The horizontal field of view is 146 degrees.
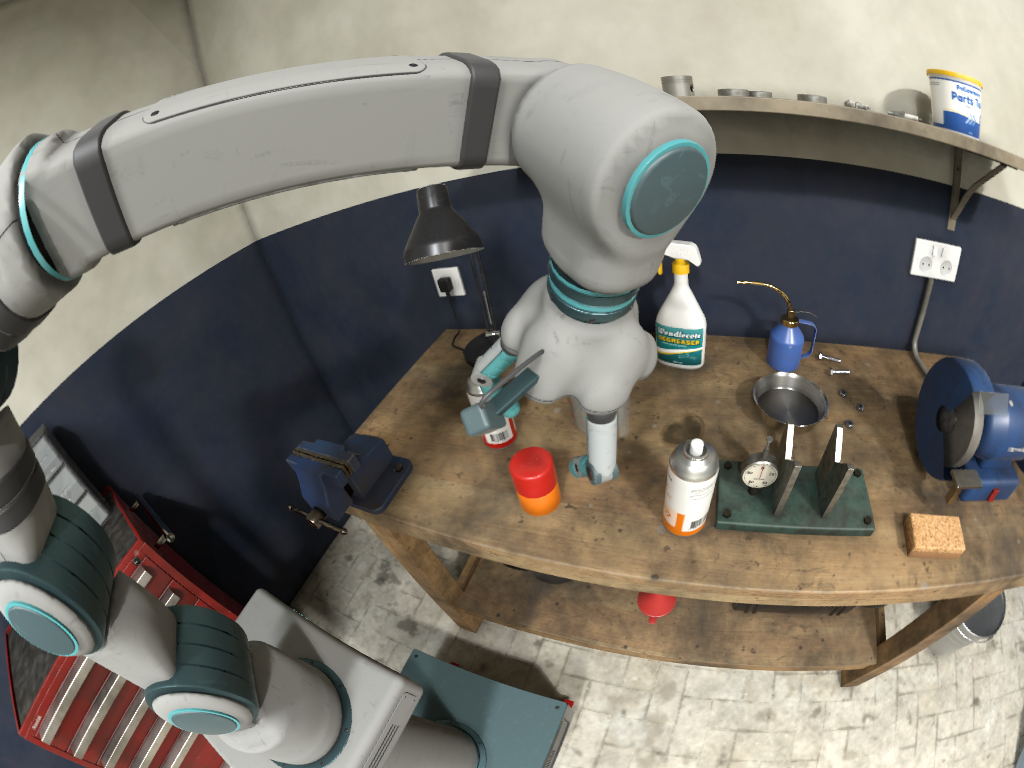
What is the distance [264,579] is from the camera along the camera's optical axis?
51.43 inches

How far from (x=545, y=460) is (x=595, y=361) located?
31.9 cm

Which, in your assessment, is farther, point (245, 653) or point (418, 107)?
point (245, 653)

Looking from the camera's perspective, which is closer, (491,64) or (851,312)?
(491,64)

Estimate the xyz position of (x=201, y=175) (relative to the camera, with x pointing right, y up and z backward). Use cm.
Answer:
(-13.4, 9.0, -12.0)

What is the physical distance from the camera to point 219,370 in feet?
3.798

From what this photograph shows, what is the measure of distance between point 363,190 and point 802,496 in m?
1.197

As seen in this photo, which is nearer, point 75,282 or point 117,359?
point 75,282

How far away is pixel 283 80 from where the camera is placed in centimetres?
11.4

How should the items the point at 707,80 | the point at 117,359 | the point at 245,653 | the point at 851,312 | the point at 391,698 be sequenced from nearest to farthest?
the point at 245,653
the point at 391,698
the point at 707,80
the point at 851,312
the point at 117,359

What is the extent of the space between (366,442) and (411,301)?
57.8 cm

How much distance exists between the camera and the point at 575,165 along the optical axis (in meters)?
0.149

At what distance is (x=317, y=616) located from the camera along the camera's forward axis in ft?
4.451

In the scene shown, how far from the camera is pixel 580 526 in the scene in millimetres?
557

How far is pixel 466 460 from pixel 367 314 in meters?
0.770

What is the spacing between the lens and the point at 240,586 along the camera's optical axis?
1.194m

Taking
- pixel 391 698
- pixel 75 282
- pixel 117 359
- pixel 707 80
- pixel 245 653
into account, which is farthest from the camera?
pixel 117 359

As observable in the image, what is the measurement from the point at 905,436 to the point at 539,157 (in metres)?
0.809

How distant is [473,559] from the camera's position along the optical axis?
1248mm

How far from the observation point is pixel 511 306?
3.416 ft

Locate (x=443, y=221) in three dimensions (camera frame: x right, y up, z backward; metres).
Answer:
(-0.107, 0.253, -0.583)

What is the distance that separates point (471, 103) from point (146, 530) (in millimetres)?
1294

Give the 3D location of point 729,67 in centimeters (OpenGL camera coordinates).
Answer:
(40.3, 58.7, -50.1)
